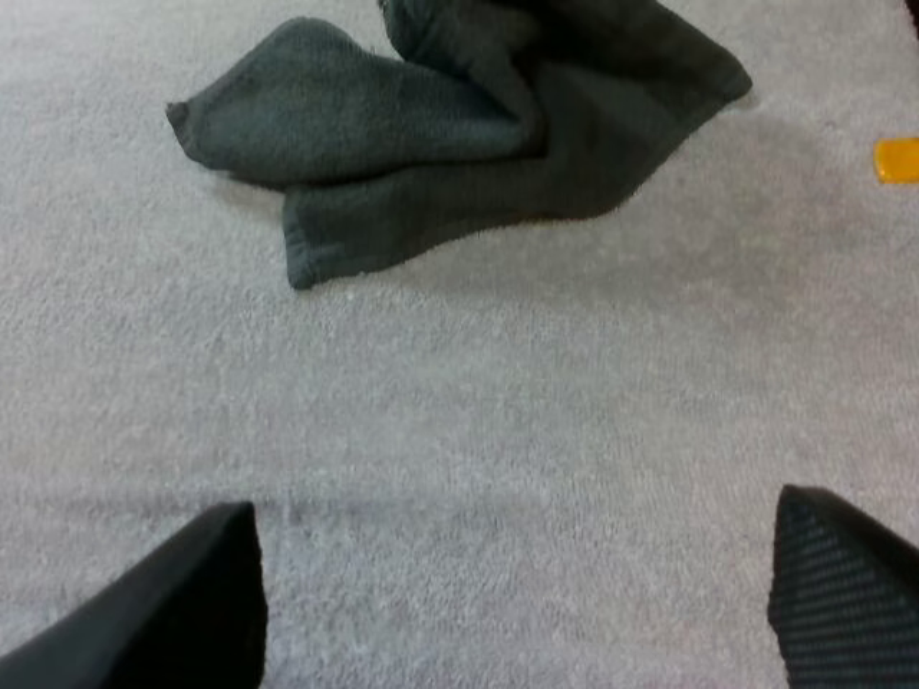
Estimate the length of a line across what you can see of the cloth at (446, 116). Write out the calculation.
Real size: about 25.2 cm
Endpoints: (228, 172), (721, 48)
Apparent size = sqrt((721 - 228)^2 + (172 - 48)^2) = 508 px
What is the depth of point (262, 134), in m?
0.43
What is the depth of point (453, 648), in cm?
30.2
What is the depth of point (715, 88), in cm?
42.6
